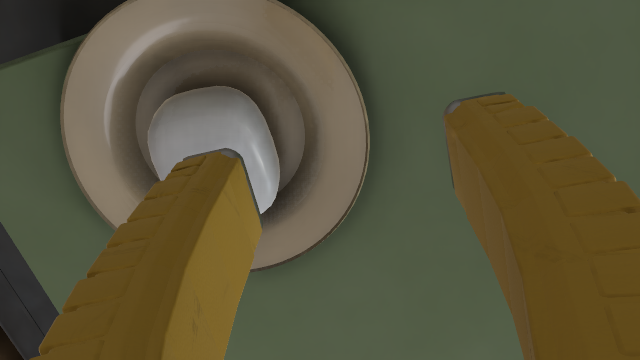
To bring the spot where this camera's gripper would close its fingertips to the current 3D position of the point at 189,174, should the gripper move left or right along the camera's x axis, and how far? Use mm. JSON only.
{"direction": "left", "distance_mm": 43}

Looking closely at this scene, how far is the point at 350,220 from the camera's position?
25.6 centimetres

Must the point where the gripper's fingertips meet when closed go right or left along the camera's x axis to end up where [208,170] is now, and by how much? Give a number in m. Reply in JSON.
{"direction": "left", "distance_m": 0.038}

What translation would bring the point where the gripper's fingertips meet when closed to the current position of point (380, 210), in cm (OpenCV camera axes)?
(1.8, 1.5, 8.5)

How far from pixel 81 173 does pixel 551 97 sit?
0.189m

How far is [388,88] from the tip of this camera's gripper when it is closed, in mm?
73

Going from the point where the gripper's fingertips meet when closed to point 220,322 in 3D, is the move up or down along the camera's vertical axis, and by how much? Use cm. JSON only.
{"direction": "down", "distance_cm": 3.3}

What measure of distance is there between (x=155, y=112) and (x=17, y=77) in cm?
5.8

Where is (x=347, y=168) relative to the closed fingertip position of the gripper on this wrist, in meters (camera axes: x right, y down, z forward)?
(0.003, -0.003, 0.060)

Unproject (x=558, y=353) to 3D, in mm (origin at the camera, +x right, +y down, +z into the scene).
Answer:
(30, 22, 74)

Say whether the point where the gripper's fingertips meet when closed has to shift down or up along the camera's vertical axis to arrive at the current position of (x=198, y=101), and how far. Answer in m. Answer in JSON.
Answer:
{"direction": "up", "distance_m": 0.026}

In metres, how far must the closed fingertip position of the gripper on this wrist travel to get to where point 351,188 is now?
0.064

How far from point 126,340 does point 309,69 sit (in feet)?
0.454

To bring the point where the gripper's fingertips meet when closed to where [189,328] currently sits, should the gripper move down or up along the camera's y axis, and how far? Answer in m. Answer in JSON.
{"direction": "down", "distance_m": 0.030}

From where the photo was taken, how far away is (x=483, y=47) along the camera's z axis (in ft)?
0.726

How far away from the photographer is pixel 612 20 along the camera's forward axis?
8.47 inches

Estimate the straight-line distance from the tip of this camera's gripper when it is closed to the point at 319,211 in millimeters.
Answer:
72

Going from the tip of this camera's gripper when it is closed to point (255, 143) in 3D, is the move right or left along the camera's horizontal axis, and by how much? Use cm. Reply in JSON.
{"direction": "left", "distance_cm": 3.1}

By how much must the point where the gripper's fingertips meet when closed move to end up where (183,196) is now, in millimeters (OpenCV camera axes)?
(-42, 6, -26)

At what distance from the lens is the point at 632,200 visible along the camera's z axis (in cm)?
9.6
